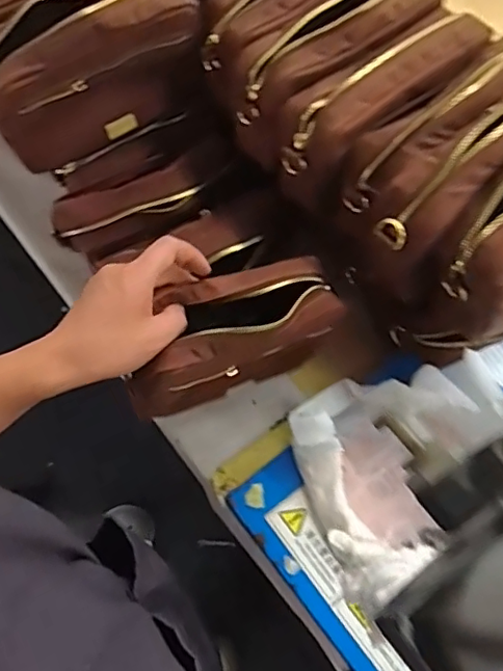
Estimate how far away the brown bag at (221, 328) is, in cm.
50.6
